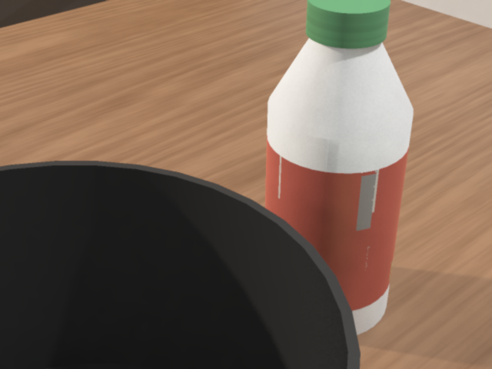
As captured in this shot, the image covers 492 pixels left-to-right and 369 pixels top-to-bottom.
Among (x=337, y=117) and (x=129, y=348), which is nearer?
(x=337, y=117)

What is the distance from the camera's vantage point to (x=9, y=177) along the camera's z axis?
25.8 centimetres

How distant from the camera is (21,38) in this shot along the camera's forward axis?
618mm

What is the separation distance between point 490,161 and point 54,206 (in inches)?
11.29

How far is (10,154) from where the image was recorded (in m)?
0.460

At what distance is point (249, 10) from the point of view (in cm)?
67.8

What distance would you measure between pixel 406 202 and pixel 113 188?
205 millimetres

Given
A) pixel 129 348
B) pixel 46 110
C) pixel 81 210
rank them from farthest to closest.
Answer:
pixel 46 110 > pixel 129 348 > pixel 81 210

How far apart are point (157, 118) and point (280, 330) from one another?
0.913 feet

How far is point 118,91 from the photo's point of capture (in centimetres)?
53.4

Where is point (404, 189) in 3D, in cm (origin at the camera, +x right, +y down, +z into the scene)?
(8.9, 0.3, 43.0)

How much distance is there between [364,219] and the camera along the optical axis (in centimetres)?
29.7

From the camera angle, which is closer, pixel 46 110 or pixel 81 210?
pixel 81 210

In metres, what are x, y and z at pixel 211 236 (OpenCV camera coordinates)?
(-0.012, 0.018, 0.258)

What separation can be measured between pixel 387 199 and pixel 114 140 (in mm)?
227

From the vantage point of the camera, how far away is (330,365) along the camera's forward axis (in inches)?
8.31

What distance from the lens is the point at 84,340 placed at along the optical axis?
0.983 ft

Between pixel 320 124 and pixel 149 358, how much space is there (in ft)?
0.374

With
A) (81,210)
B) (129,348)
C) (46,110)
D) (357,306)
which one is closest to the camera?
(81,210)

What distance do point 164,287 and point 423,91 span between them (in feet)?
1.048

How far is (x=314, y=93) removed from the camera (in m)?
0.279

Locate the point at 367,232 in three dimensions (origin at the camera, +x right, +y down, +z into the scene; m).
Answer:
(0.048, 0.019, 0.301)
